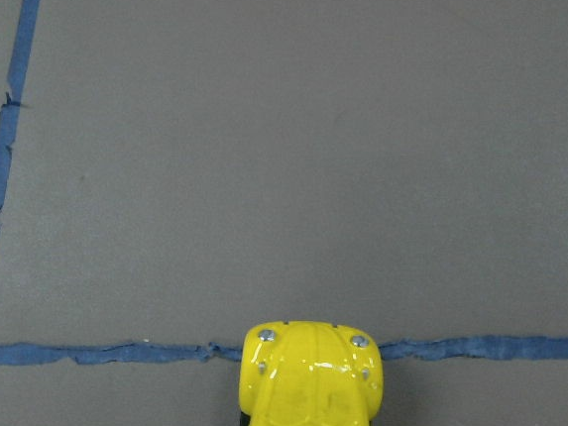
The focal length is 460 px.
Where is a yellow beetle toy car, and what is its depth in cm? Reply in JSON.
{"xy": [311, 374], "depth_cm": 14.2}
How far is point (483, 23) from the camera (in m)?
0.23
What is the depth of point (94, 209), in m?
0.22
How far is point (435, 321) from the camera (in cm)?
19.1
